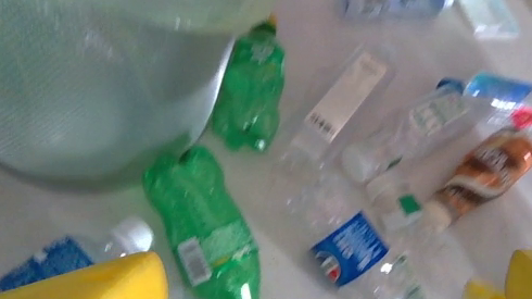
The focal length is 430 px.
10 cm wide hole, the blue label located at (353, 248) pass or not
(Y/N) Y
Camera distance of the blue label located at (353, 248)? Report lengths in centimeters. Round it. 35 cm
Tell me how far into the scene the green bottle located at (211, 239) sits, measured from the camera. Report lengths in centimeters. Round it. 31 cm
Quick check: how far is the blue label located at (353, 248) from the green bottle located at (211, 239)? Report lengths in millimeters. 114 mm
